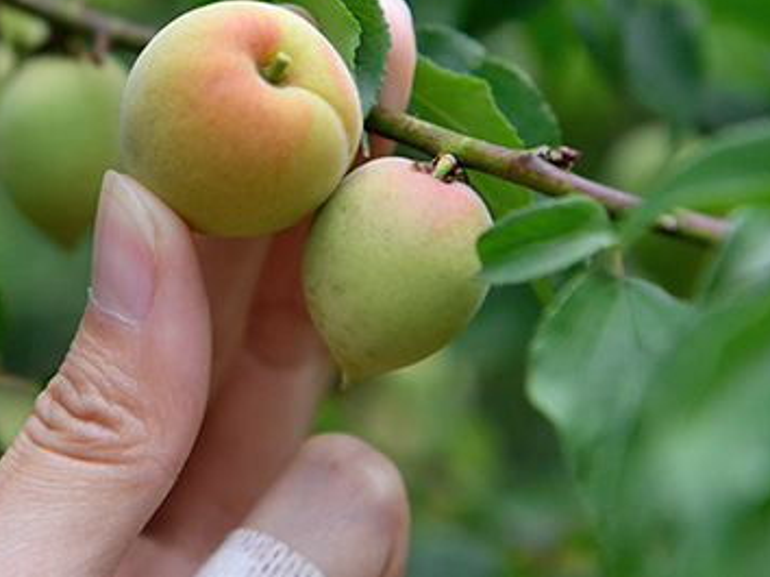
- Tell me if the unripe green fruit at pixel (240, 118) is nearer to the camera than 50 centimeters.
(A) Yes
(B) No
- A
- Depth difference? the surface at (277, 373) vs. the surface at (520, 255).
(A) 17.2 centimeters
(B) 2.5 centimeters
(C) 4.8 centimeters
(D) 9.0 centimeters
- D
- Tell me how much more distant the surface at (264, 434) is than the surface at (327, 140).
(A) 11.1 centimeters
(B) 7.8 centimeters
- B
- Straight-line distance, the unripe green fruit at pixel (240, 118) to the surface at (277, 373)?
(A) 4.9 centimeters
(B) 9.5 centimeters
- B
